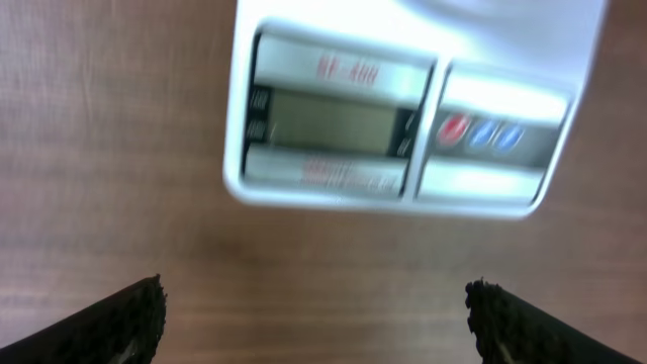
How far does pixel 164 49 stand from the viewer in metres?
0.120

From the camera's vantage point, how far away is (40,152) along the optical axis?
0.382ft

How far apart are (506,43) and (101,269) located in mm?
185

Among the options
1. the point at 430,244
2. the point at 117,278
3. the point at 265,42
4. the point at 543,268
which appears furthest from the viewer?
the point at 543,268

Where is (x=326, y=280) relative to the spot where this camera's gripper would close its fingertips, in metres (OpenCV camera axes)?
(0.002, 0.013, 0.061)

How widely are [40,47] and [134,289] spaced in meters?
0.092

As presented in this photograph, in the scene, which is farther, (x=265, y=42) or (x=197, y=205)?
(x=197, y=205)

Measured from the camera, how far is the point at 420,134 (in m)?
0.133

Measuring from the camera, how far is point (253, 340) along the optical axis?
15.3 cm

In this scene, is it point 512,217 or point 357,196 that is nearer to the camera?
point 357,196

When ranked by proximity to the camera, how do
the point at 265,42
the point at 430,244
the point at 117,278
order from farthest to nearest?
1. the point at 430,244
2. the point at 117,278
3. the point at 265,42

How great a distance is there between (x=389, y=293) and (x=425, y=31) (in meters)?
0.122

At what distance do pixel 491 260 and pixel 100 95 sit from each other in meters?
0.200

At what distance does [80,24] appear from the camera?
0.112 m

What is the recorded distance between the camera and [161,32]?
0.119m

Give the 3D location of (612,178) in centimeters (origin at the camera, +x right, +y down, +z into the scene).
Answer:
(17.2, -0.3, 19.4)

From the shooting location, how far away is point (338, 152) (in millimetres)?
126

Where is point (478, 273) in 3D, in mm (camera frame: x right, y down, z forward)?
(85, 50, 181)

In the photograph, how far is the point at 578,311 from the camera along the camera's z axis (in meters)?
0.209

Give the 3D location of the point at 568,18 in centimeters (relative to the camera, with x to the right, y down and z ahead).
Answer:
(10.3, -6.9, 13.6)

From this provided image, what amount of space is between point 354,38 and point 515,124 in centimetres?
8.2

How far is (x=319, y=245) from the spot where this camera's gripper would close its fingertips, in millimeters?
57

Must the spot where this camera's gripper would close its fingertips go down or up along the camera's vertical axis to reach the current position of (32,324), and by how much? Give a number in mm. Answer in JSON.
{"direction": "down", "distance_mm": 21}

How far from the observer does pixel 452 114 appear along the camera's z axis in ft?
0.438

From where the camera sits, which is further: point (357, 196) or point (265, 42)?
point (357, 196)

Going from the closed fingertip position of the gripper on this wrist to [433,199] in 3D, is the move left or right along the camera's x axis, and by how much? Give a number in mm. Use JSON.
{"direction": "right", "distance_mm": 49}

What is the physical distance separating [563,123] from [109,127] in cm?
19.1
